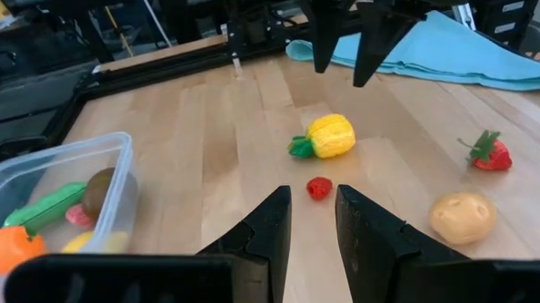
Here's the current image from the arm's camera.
sideways move to the brown fruit near <98, 184>: Left: 8.4 inches
the green pod near <32, 217> fingertip range: 14.3 inches
left/right shift for the strawberry near <490, 158>: Right: 7.4 inches
remaining fingertip advance to the strawberry near <490, 158>: 6.7 inches
